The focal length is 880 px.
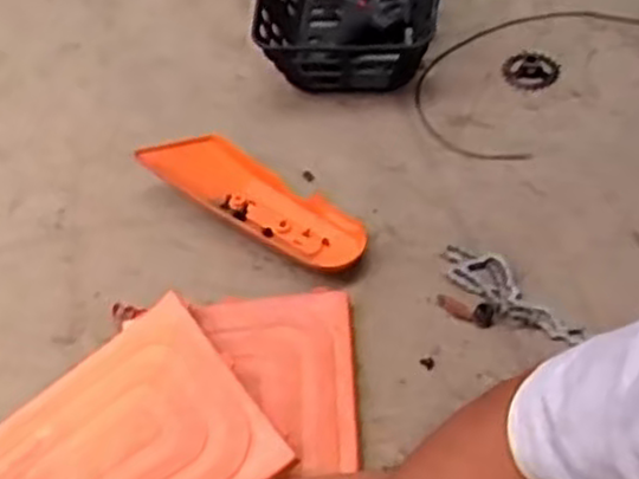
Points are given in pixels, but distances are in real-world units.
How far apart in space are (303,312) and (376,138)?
358mm

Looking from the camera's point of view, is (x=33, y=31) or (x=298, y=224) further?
(x=33, y=31)

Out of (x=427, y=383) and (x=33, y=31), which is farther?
(x=33, y=31)

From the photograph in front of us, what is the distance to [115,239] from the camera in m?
1.191

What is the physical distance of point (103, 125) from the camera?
4.433 ft

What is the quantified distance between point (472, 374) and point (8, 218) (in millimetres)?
666

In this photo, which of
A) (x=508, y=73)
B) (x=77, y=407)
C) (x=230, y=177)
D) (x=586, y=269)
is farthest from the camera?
(x=508, y=73)

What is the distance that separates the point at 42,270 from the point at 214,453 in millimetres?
410

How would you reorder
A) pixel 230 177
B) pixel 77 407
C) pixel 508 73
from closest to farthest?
pixel 77 407, pixel 230 177, pixel 508 73

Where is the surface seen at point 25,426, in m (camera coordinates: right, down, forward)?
(-0.326, 0.207, 0.987)

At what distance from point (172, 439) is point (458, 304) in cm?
38.3

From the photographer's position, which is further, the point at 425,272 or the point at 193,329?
the point at 425,272

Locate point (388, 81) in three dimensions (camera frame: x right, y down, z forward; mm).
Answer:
(106, -243, 1347)

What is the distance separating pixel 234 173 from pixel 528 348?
1.502ft

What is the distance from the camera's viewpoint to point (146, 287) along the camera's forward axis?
1.132 m

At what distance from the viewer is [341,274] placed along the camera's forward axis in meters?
1.116

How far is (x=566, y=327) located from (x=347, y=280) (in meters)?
0.276

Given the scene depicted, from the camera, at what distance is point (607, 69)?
1.348 m

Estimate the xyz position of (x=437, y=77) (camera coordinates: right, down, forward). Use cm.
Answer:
(18.1, -24.9, 134.6)

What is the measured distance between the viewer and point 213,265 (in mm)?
1154

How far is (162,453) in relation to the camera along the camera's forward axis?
0.919 metres

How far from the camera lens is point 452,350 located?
3.409ft

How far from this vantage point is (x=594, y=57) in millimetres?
1374
